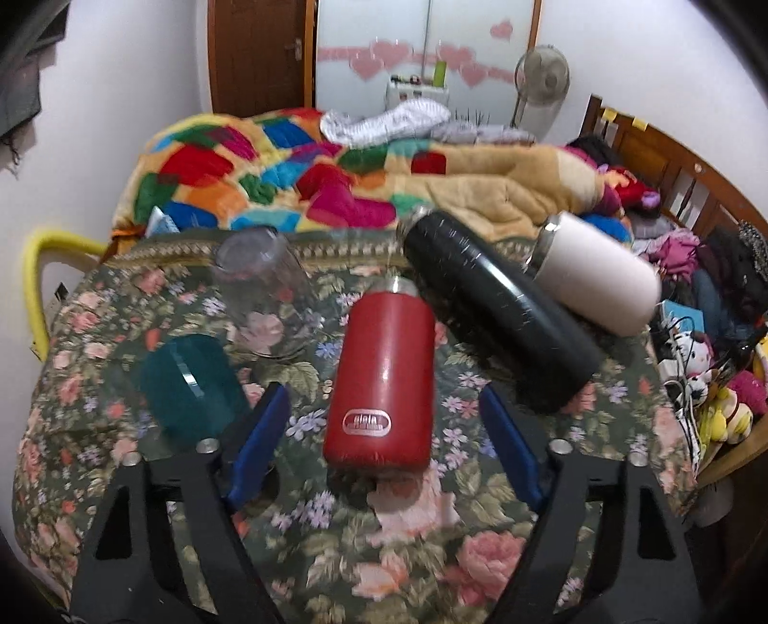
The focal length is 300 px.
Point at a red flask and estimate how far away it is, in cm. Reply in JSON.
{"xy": [382, 379], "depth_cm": 14.9}
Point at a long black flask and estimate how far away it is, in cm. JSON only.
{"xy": [499, 317], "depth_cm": 19.1}
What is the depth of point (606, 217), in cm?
56.5
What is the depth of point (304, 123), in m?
0.747
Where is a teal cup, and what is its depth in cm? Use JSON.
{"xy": [187, 384], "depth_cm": 12.9}
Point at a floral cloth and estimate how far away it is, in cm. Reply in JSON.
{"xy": [336, 543], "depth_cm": 13.3}
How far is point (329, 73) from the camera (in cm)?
139.5
